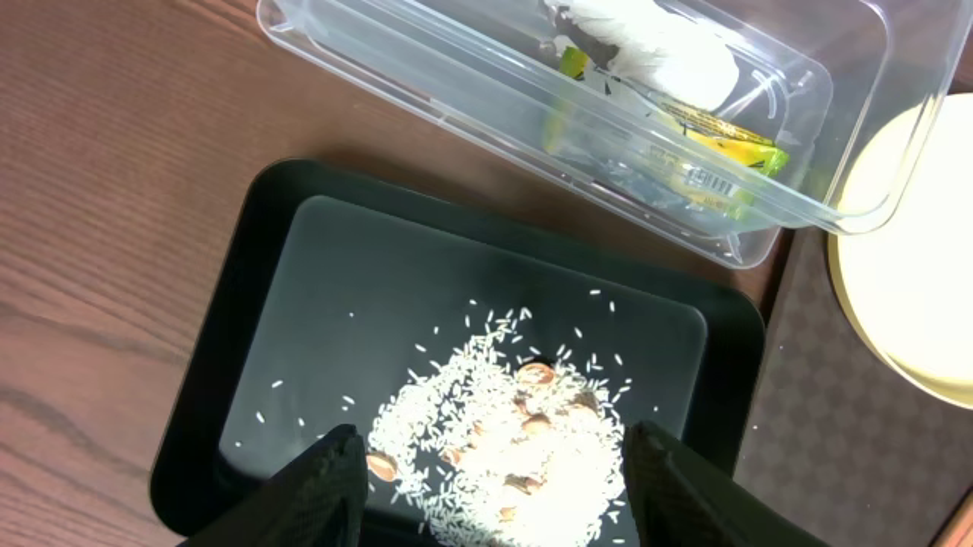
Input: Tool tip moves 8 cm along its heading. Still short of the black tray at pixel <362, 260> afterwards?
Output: yep
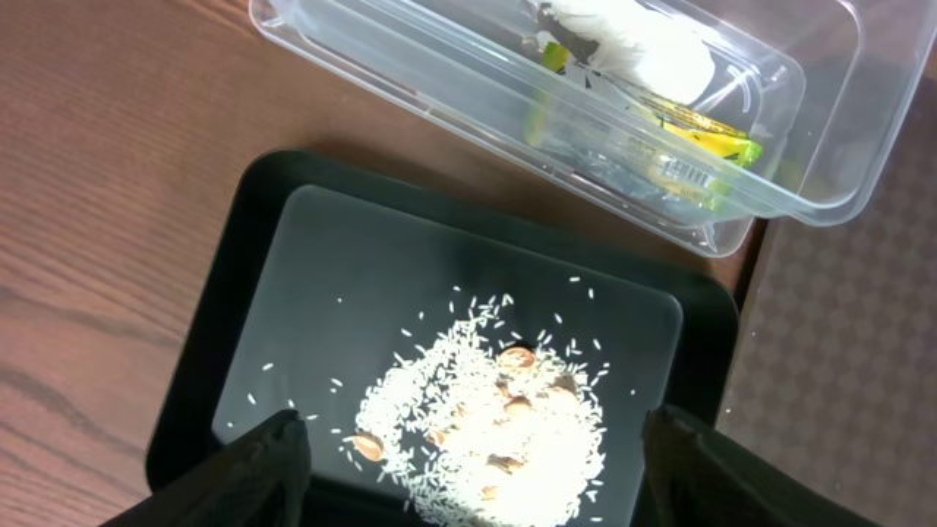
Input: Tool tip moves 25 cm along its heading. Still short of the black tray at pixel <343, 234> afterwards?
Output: nope
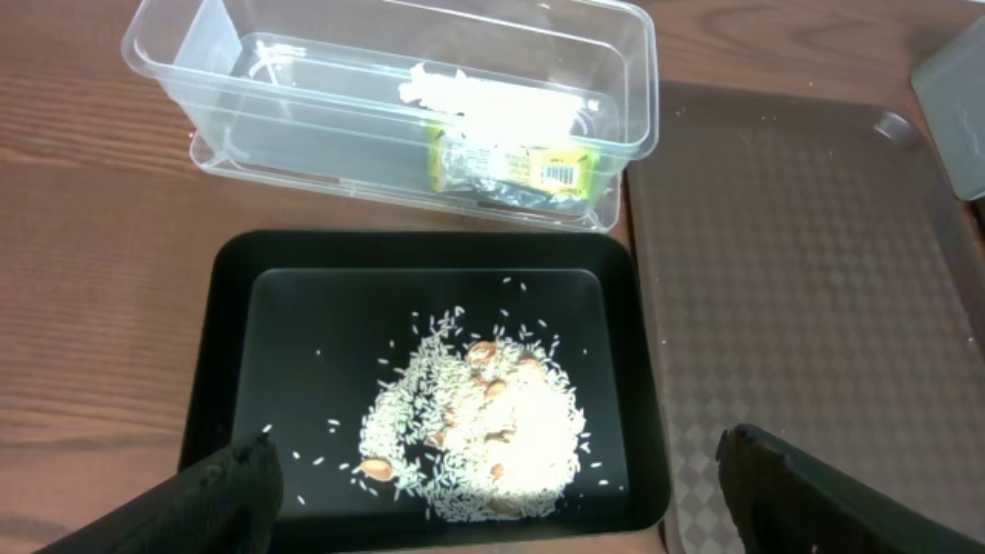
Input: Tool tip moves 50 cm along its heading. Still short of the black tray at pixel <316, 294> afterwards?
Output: nope
